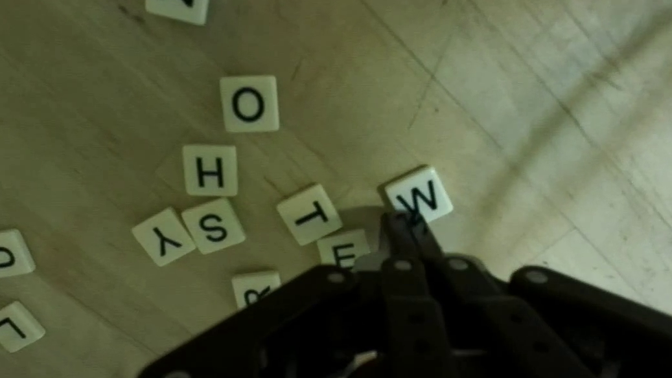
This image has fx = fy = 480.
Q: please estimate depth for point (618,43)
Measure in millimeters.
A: 156mm
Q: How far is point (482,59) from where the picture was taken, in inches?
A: 6.2in
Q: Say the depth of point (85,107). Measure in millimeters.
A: 164mm
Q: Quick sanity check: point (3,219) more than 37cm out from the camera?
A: no
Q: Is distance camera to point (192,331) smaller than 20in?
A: yes
